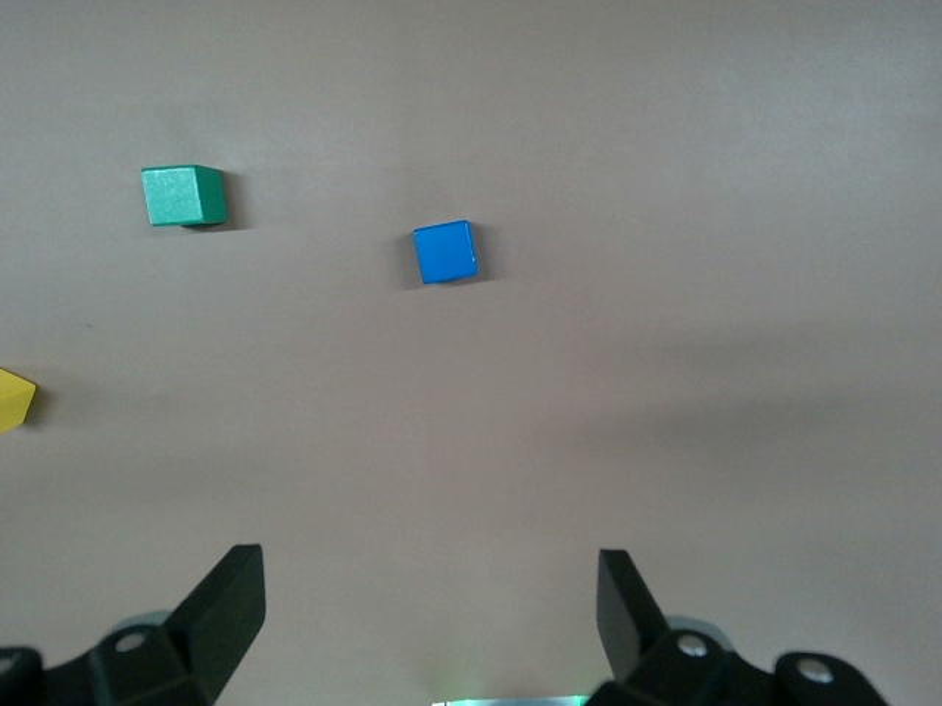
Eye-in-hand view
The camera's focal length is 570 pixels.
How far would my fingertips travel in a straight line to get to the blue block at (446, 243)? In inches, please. The fingertips are 15 inches from the blue block at (446, 243).
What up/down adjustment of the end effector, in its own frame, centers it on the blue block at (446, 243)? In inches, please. The gripper's vertical error to the blue block at (446, 243), expressed in its own frame, is 5 inches up.
